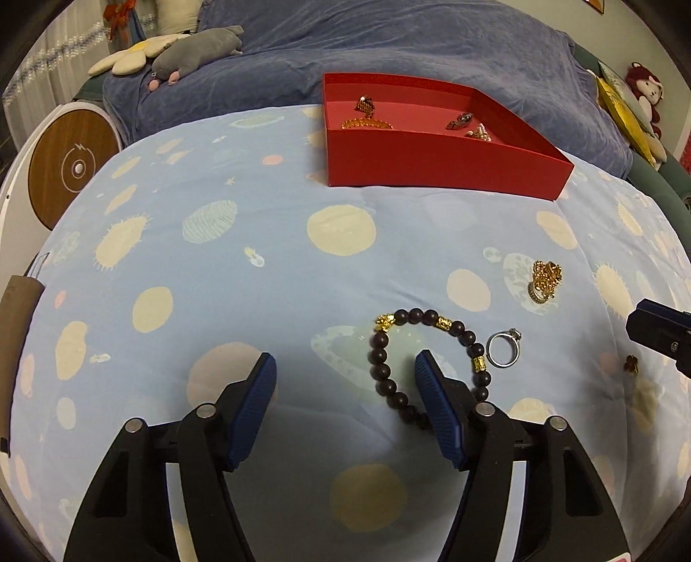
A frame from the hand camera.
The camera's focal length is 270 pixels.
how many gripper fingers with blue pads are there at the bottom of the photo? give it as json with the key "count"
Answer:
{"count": 2}
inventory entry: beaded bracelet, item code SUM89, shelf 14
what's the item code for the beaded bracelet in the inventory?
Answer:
SUM89
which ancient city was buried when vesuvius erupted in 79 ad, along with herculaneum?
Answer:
pompeii
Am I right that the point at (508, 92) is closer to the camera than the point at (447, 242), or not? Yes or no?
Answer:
no
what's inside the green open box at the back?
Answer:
the box is red, and it has some jewellery in it
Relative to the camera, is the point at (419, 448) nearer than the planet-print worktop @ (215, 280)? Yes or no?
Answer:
yes
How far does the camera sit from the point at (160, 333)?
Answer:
approximately 12.8 cm
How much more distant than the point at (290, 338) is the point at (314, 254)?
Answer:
approximately 3.0 cm
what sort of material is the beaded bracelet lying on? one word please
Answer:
fabric
